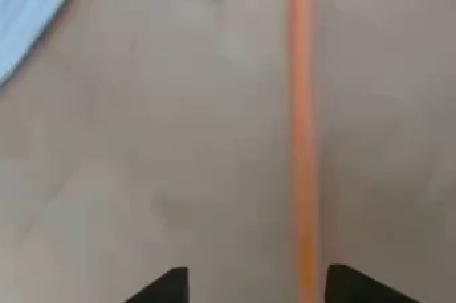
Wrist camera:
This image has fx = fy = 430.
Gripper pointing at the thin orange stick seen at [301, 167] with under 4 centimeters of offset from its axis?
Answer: yes
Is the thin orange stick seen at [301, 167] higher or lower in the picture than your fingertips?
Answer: In the picture, the thin orange stick seen at [301, 167] appears higher than the fingertips.
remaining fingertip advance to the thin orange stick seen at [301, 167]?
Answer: That'd be 2.0 centimeters.
